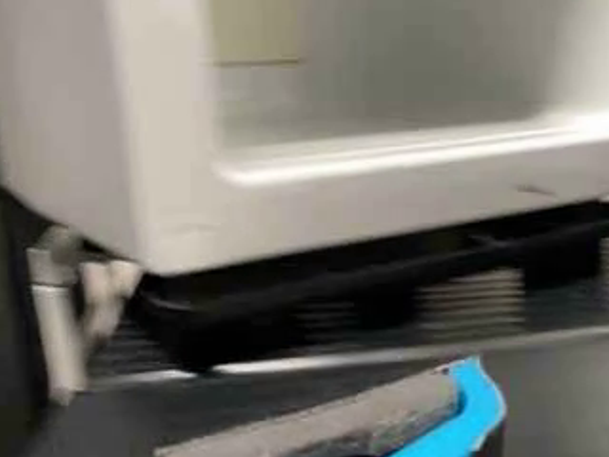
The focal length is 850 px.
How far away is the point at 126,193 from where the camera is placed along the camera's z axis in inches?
13.88

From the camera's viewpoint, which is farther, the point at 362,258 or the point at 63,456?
the point at 362,258

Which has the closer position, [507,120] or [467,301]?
[467,301]

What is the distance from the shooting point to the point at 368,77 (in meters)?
0.71

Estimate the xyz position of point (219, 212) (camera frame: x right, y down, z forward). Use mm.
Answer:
(-35, -7, 359)

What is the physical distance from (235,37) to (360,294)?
1.140 feet

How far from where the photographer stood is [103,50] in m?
0.34

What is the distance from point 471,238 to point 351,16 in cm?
32.5

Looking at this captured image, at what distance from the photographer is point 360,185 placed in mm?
388

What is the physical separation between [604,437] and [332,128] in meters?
0.48

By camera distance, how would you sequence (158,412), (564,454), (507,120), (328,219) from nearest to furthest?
(564,454)
(158,412)
(328,219)
(507,120)

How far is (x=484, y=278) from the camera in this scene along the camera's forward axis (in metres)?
0.47

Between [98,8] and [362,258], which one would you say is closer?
[98,8]

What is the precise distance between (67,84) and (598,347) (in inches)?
10.31

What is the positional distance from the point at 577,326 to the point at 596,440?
117 mm

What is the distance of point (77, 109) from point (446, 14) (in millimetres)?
359

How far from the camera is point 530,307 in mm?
409

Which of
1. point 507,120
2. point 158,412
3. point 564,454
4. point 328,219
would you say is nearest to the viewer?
point 564,454

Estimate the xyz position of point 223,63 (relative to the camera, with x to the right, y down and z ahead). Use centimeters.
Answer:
(-6.3, -12.9, 68.8)

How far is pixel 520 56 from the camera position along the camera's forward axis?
592 mm

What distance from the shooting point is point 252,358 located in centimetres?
36.4

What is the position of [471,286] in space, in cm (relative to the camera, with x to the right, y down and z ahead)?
(8.9, 3.1, 45.4)

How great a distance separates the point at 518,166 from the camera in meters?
0.43
